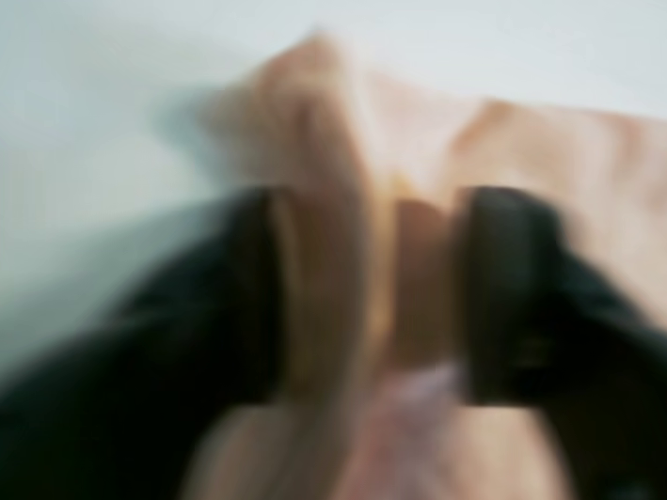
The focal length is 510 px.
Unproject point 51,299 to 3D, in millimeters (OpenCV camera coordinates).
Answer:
(-63, 11, 121)

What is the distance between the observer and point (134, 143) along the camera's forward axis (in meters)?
0.132

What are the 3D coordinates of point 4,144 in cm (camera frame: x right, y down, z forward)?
(-7.9, -2.6, 13.1)

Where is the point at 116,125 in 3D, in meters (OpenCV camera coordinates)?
(-0.054, -0.031, 0.134)

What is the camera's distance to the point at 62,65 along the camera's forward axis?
139 mm

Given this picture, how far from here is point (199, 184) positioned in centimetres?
12.8

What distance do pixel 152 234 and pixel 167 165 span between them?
0.018m

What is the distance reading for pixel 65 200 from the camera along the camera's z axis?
5.03 inches

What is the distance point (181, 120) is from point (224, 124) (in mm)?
12

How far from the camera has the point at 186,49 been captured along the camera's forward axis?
0.141 metres

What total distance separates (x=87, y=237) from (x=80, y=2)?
6.8 cm

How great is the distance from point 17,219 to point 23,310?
0.022 m

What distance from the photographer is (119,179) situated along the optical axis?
0.425 ft

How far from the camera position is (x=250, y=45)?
0.141 metres

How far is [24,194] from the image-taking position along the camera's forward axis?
0.128 meters

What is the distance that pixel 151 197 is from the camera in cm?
12.8

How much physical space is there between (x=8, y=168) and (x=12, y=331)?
0.039 m
